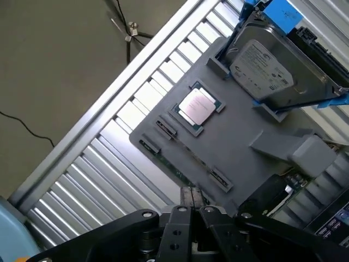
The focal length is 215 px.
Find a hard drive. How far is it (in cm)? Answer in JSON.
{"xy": [267, 63], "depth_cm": 20.9}
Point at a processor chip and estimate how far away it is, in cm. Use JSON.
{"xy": [196, 106], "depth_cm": 30.7}
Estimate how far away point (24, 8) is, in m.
1.145
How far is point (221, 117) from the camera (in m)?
0.320
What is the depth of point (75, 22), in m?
1.133
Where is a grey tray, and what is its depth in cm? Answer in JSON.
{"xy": [245, 125], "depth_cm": 31.9}
